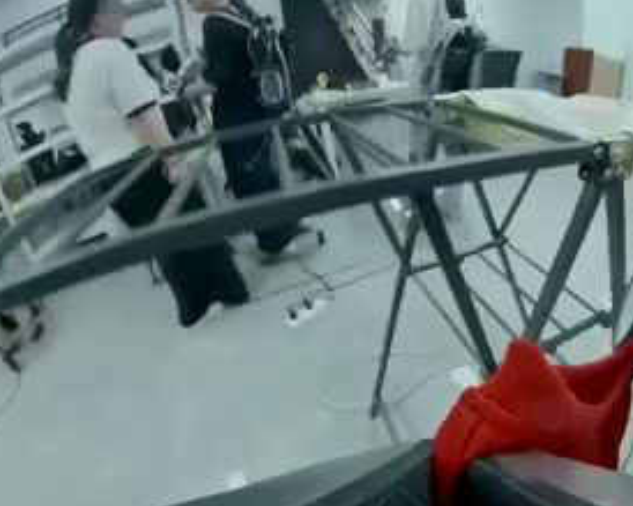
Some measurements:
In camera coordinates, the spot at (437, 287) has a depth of 154.9cm.
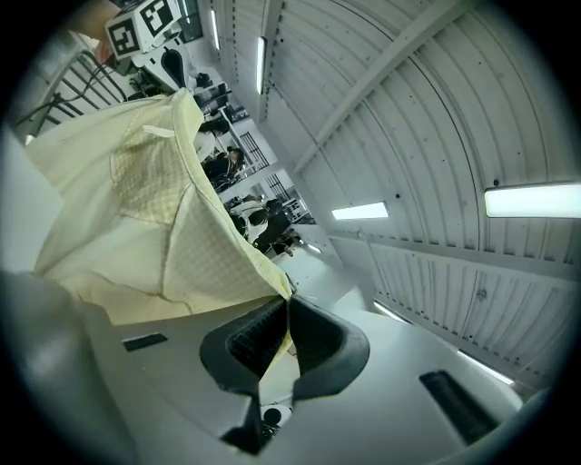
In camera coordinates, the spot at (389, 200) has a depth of 173.4cm.
